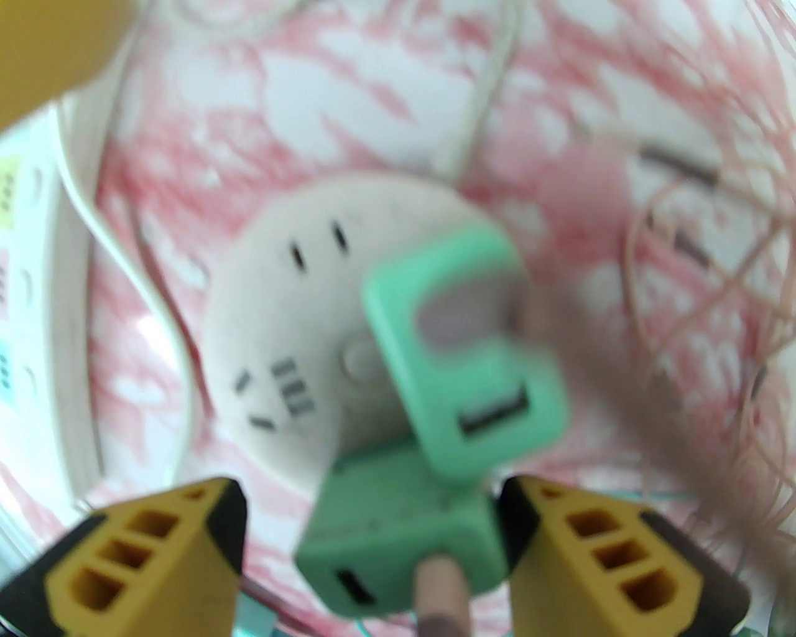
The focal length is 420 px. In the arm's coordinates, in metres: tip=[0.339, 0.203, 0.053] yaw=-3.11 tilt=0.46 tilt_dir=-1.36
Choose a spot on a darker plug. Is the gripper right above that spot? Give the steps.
Darker plug: pixel (398, 529)
Where the gripper would land: (382, 507)
Error right in the image ≈ 0.004 m
Error up in the image ≈ 0.009 m (as if seen from straight overhead; perspective puts the point's pixel below the landing spot)
Image right, in the arm's axes = (cos(yaw), sin(yaw)) = (cos(-3.11), sin(-3.11)) = (-1.000, -0.032)
Image up, in the arm's axes = (-sin(yaw), cos(yaw)) = (0.032, -1.000)
Move = error right × image right + error up × image up = 0.004 × (-1.000, -0.032) + 0.009 × (0.032, -1.000) = (-0.004, -0.009) m
New position = tip + move = (0.339, 0.203) + (-0.004, -0.009) = (0.335, 0.194) m
Length of the move = √((-0.004)² + (-0.009)²) = 0.010 m
Lined up (within 0.02 m)? 0.010 < 0.02, so yes
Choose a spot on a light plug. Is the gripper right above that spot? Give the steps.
Light plug: pixel (466, 349)
Where the gripper would land: (382, 507)
Error right in the image ≈ 0.016 m
Error up in the image ≈ 0.042 m
Image right, in the arm's axes = (cos(yaw), sin(yaw)) = (cos(-3.11), sin(-3.11)) = (-1.000, -0.032)
Image up, in the arm's axes = (-sin(yaw), cos(yaw)) = (0.032, -1.000)
Move = error right × image right + error up × image up = 0.016 × (-1.000, -0.032) + 0.042 × (0.032, -1.000) = (-0.015, -0.043) m
New position = tip + move = (0.339, 0.203) + (-0.015, -0.043) = (0.324, 0.160) m
Length of the move = √((-0.015)² + (-0.043)²) = 0.046 m
Lined up (within 0.02 m)? 0.046 ≥ 0.02, so no
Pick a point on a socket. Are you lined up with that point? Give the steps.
Socket: pixel (292, 324)
Where the gripper would land: (382, 507)
Error right in the image ≈ -0.026 m
Error up in the image ≈ 0.043 m
Image right, in the arm's axes = (cos(yaw), sin(yaw)) = (cos(-3.11), sin(-3.11)) = (-1.000, -0.032)
Image up, in the arm's axes = (-sin(yaw), cos(yaw)) = (0.032, -1.000)
Move = error right × image right + error up × image up = -0.026 × (-1.000, -0.032) + 0.043 × (0.032, -1.000) = (0.027, -0.042) m
New position = tip + move = (0.339, 0.203) + (0.027, -0.042) = (0.366, 0.161) m
Length of the move = √(0.027² + (-0.042)²) = 0.050 m
Lined up (within 0.02 m)? 0.050 ≥ 0.02, so no
